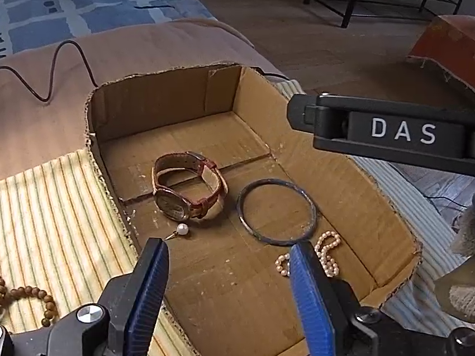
Query: Is the brown-strapped watch over 0.029 meters wide?
Result: yep
Query: Should the brown-strapped watch go down or up in the frame in order to reach the cardboard box near (229, 302)?
Result: down
Query: Which way must the cardboard box near (229, 302) move to reach the striped cloth near (24, 221), left or right?
Result: left
Query: What camera-frame translation would place the brown-strapped watch near (174, 205) exactly where the striped cloth near (24, 221) is (left/right, up/down, forward/back)?
Result: left by 0.126 meters, down by 0.016 meters, back by 0.013 meters
